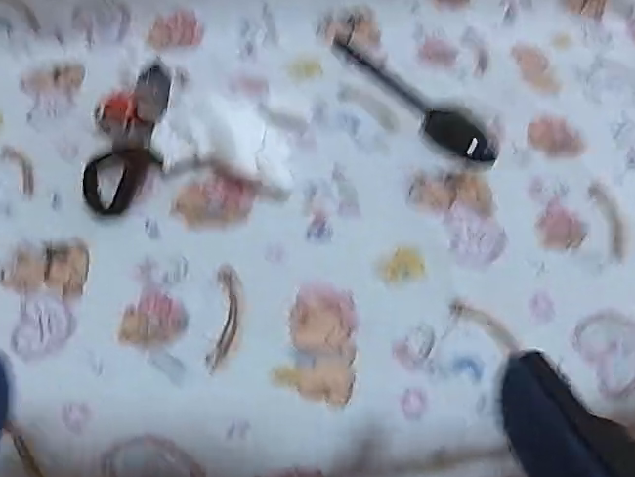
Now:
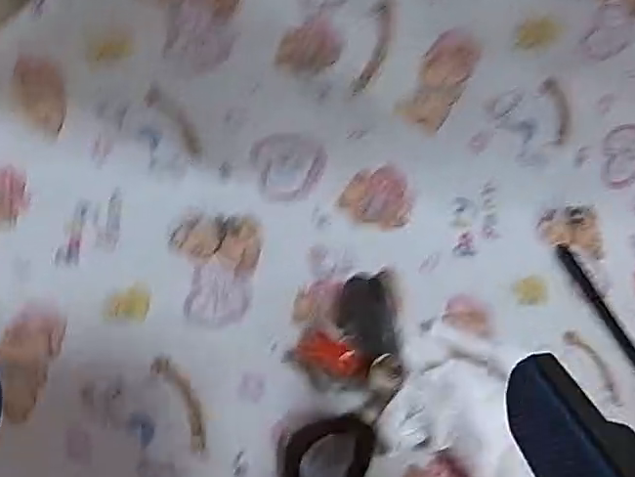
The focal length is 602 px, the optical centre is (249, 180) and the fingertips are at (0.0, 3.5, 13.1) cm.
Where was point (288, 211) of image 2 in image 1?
[108, 53]
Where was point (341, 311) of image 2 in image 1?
[132, 89]
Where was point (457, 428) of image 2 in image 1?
[215, 132]
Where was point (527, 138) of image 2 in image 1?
out of view
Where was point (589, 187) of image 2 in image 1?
out of view
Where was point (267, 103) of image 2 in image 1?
out of view
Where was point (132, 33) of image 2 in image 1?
out of view
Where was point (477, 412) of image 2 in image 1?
[229, 118]
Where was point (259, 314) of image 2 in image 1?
[80, 111]
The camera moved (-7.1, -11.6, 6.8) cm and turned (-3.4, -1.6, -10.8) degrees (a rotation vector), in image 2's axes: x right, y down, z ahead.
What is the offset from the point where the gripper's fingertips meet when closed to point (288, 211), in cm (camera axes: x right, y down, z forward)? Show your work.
In image 1: (108, 53)
Lens distortion: small
Without the rotation = (108, 53) rotated by (3.4, 1.6, 10.8) degrees = (153, -7)
Shift in y = -7 - 211 = -218 px
Pixels from centre = -7 - 180 = -187 px
Depth = (focal length * move down - pixels from centre * move ahead) / shift = (602 * (-11.6) - (-187) * 6.8) / (-218) = (-6983.2 - (-1271.6)) / (-218) = -5711.6 / (-218) = 26.2 cm
Right of the camera = (x - centre x) * depth / focal length = (288 - 249) * 26.2 / 602 = 1.7 cm
Down from the camera = (y - centre y) * depth / focal length = (211 - 180) * 26.2 / 602 = 1.3 cm
Offset = (right, down, depth) - fingertips = (1.7, 1.3, 26.2) - (0.0, 3.5, 13.1) = (1.7, -2.2, 13.1) cm
Would closing now pinch that exact spot? no
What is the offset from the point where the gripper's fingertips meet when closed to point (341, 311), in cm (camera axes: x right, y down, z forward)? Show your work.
In image 1: (132, 89)
Lens distortion: small
Without the rotation = (132, 89) rotated by (3.4, 1.6, 10.8) degrees = (171, 34)
Shift in y = 34 - 311 = -277 px
Pixels from centre = 34 - 180 = -146 px
Depth = (focal length * move down - pixels from centre * move ahead) / shift = (602 * (-11.6) - (-146) * 6.8) / (-277) = (-6983.2 - (-992.8)) / (-277) = -5990.4 / (-277) = 21.6 cm
Right of the camera = (x - centre x) * depth / focal length = (341 - 249) * 21.6 / 602 = 3.3 cm
Down from the camera = (y - centre y) * depth / focal length = (311 - 180) * 21.6 / 602 = 4.7 cm
Offset = (right, down, depth) - fingertips = (3.3, 4.7, 21.6) - (0.0, 3.5, 13.1) = (3.3, 1.2, 8.5) cm
Would closing now pinch that exact spot? no
